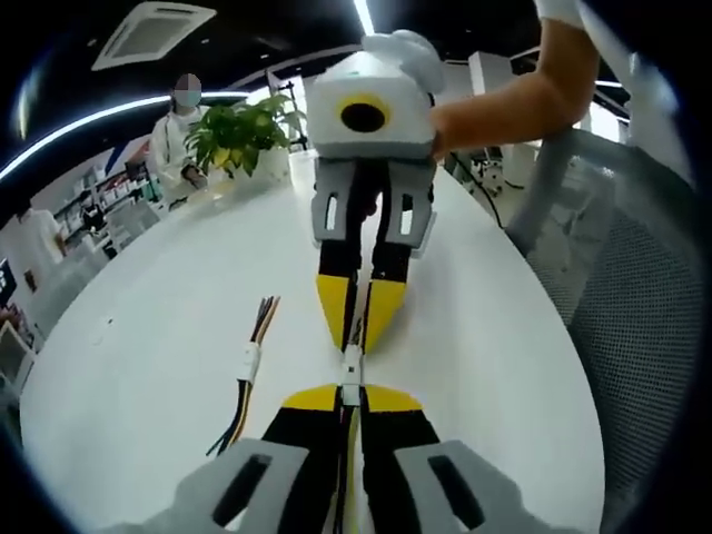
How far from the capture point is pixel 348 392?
119 millimetres

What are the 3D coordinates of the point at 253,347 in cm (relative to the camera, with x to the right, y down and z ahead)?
(-7.6, 5.4, 16.0)

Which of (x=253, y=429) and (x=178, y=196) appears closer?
(x=253, y=429)

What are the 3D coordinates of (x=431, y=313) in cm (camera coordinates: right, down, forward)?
(6.2, 2.9, 17.9)

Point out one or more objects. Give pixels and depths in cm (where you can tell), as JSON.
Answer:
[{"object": "white table", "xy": [145, 334]}, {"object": "seated person", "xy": [172, 139], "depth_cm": 86.0}, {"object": "potted plant", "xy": [237, 131], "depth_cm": 50.1}, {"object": "white connector", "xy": [350, 365], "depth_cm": 13.4}, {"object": "mesh chair", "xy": [640, 334]}, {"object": "spare cable", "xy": [249, 365]}]

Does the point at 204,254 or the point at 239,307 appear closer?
the point at 239,307

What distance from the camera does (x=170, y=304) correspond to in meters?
0.243

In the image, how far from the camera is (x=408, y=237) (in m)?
0.135

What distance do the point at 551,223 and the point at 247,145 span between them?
0.688 metres

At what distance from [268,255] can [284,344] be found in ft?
0.524

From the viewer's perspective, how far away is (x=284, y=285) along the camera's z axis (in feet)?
0.779

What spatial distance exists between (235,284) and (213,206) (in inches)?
22.90

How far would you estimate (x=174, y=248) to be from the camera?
0.419m

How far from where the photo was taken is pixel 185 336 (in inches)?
7.52

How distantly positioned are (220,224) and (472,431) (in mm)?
565

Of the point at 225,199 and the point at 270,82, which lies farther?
the point at 270,82

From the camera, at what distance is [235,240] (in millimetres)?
365

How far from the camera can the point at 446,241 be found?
10.33 inches
